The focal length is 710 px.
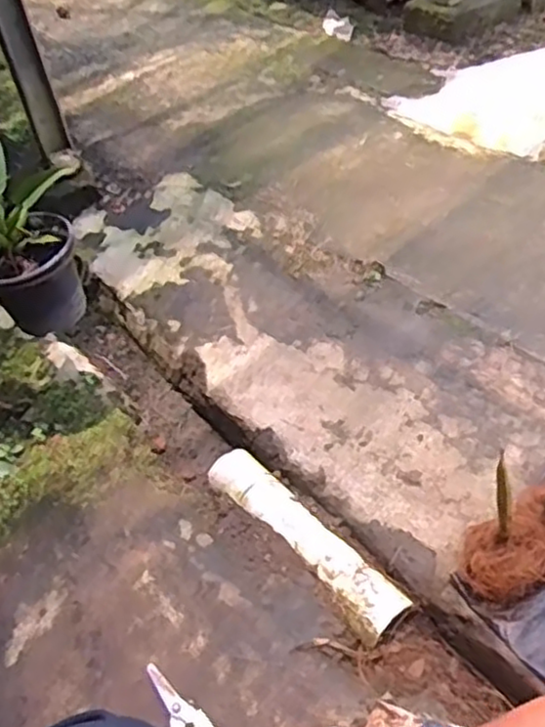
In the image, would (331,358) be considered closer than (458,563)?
No

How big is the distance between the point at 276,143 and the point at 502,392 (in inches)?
40.15

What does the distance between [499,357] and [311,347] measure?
0.33m

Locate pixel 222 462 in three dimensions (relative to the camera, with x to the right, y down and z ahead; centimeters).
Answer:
(-8.4, 16.7, 118.6)

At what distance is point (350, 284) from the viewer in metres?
1.44

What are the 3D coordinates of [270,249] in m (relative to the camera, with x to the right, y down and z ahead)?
(-0.005, -0.247, 1.565)

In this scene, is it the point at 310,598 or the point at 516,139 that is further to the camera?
the point at 516,139

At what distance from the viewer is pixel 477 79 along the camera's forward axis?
2.02m

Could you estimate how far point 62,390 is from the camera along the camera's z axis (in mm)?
1322

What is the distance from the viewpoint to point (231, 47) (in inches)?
93.95

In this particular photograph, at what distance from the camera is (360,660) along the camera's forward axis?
931 millimetres

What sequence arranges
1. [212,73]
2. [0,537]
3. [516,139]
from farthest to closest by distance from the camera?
[212,73], [516,139], [0,537]

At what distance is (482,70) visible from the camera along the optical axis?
6.797 ft

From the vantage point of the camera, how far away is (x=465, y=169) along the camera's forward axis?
5.599 feet

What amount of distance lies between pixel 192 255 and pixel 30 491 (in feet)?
2.15

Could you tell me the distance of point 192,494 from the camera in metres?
1.18

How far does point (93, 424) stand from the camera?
1.25 meters

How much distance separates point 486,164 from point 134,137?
98.2cm

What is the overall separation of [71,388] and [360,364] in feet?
1.76

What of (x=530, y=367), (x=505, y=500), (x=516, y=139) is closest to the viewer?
(x=505, y=500)

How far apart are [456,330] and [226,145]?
927 millimetres

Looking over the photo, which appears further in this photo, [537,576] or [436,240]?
[436,240]

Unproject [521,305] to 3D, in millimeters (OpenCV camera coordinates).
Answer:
(459, -106, 1314)
